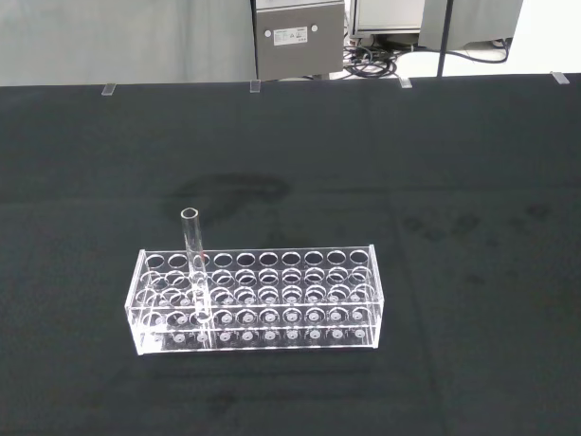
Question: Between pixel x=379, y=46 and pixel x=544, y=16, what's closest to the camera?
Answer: pixel x=544, y=16

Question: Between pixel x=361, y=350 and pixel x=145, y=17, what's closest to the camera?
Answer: pixel x=361, y=350

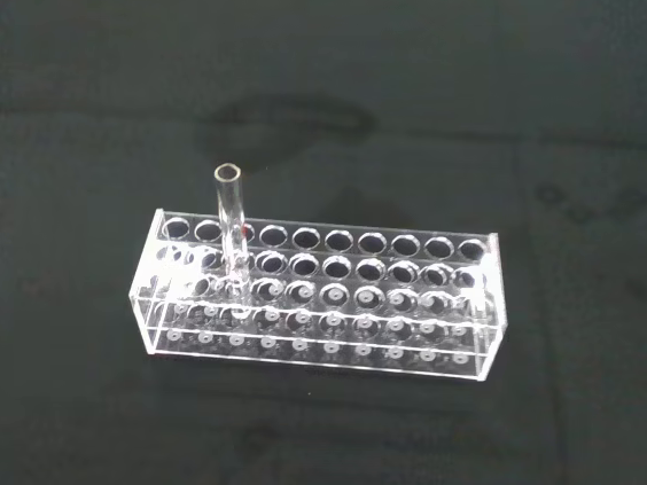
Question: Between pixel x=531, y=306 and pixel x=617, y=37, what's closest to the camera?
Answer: pixel x=531, y=306

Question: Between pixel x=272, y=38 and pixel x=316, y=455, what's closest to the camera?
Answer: pixel x=316, y=455

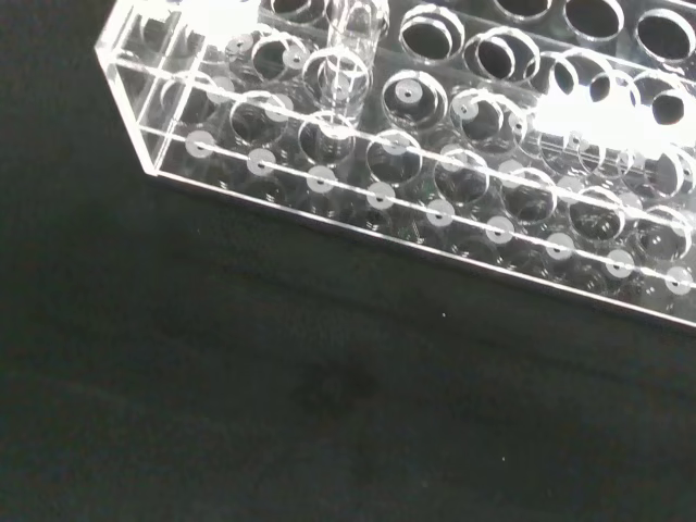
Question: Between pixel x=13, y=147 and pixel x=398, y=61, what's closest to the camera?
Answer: pixel x=398, y=61

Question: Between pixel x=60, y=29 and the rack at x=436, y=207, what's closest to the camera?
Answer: rack at x=436, y=207

